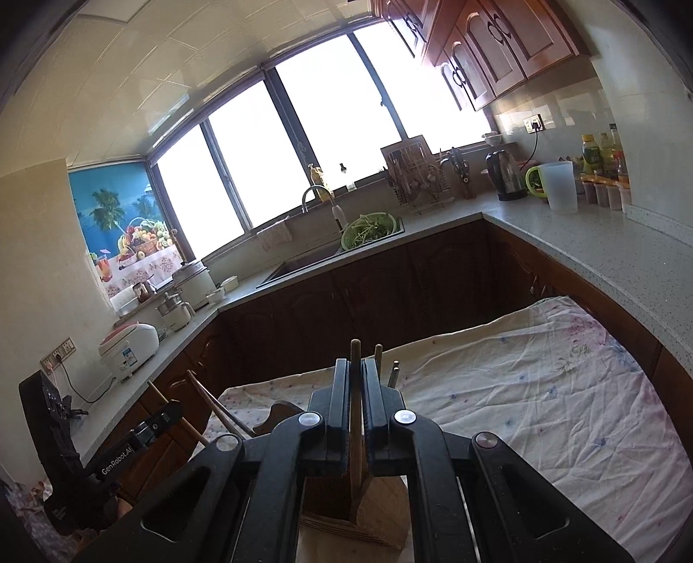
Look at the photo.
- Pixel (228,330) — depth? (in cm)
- Maybe 141.9cm.
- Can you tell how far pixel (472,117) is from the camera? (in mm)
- It's about 1368mm away.
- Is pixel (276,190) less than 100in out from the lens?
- yep
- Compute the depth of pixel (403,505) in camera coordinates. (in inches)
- That's 7.6in.
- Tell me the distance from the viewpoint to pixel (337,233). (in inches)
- 65.0in, roughly.
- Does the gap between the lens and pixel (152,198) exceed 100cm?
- yep
